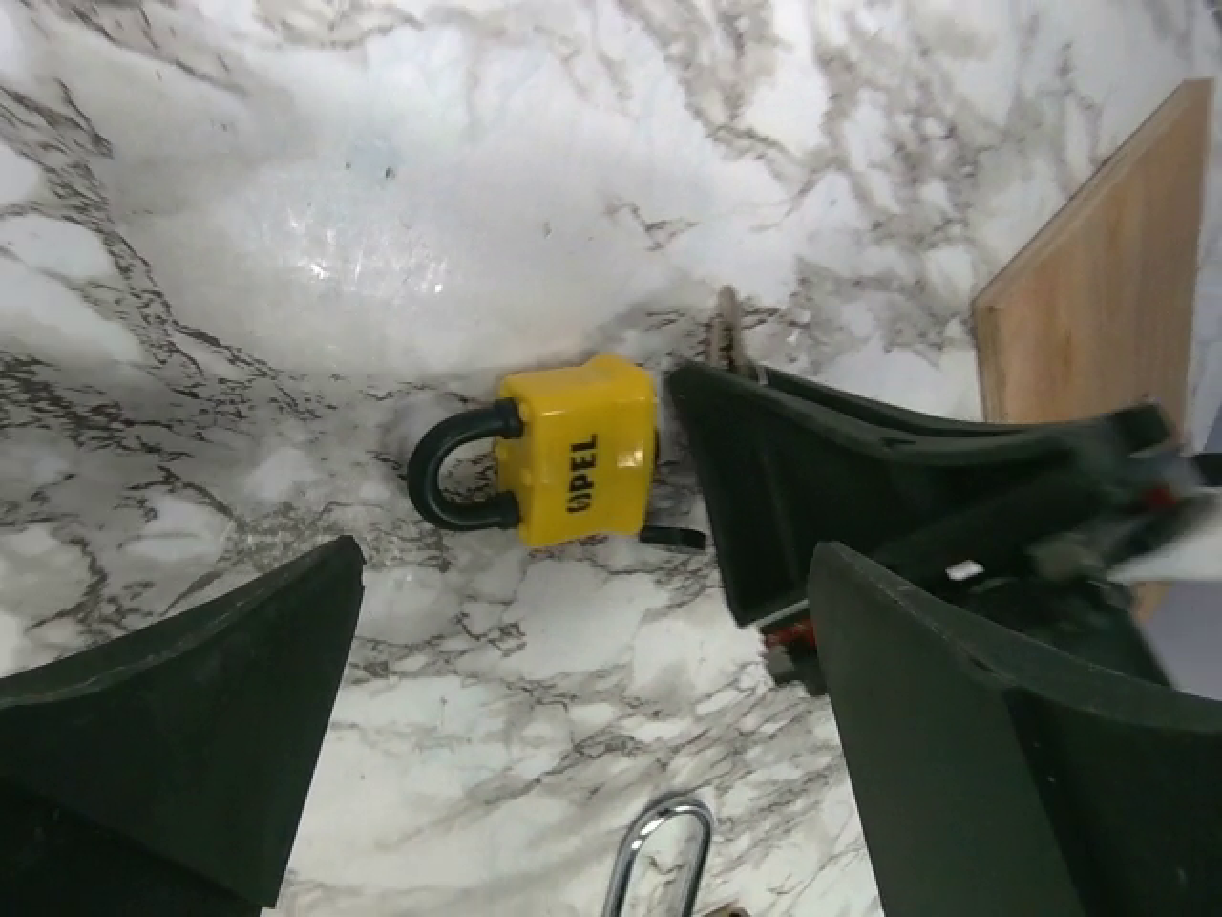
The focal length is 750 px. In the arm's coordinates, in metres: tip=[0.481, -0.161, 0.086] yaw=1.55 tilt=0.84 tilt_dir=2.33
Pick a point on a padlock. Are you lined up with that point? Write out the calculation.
Padlock: pixel (573, 451)
Going straight down, the gripper lands at: (457, 489)
Error right in the image ~ 0.024 m
Error up in the image ~ 0.009 m
Image right, in the arm's axes = (cos(yaw), sin(yaw)) = (cos(1.55), sin(1.55)) = (0.021, 1.000)
Image up, in the arm's axes = (-sin(yaw), cos(yaw)) = (-1.000, 0.021)
Move = error right * image right + error up * image up = 0.024 * (0.021, 1.000) + 0.009 * (-1.000, 0.021) = (-0.008, 0.024) m
Goal = tip + move = (0.481, -0.161) + (-0.008, 0.024) = (0.473, -0.137) m
Distance to move = sqrt((-0.008)**2 + 0.024**2) = 0.025 m
Lined up (within 0.02 m)? 0.025 >= 0.02, so no
